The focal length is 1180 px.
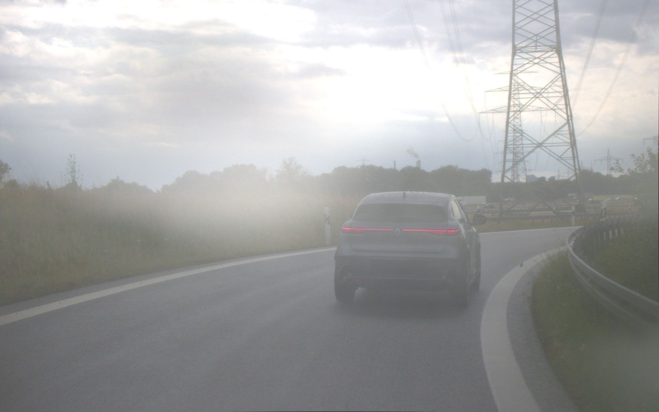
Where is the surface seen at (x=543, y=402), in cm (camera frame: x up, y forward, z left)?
(-148, 872, -160)

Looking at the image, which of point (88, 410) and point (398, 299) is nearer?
point (88, 410)

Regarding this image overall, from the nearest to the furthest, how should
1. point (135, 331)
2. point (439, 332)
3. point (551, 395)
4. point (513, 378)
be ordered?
point (551, 395) < point (513, 378) < point (135, 331) < point (439, 332)

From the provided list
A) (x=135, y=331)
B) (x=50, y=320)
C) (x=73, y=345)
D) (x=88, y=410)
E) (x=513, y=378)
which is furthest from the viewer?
(x=50, y=320)

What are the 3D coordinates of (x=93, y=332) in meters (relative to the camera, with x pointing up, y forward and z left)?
(-1.34, 12.18, 2.43)

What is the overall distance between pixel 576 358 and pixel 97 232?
21.2m

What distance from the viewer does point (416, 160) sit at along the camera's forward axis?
566 inches

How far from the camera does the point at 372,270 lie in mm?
14449

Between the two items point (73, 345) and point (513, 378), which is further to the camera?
point (73, 345)

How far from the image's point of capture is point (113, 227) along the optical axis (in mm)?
31110

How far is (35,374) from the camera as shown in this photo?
928cm

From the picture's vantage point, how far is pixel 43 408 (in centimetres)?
807

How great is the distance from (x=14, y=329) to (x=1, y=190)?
68.8 ft

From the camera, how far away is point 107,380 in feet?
30.2

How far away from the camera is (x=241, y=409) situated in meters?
8.18

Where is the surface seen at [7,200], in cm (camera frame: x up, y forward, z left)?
(2, 2677, 728)

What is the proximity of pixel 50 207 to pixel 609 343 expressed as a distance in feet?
67.9

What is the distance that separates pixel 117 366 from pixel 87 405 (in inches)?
70.1

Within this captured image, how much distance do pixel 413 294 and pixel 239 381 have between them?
5.20 m

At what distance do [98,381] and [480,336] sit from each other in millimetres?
6191

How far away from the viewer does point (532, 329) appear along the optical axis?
13.1m

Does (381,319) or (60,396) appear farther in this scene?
(381,319)

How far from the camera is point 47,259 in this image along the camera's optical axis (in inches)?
963
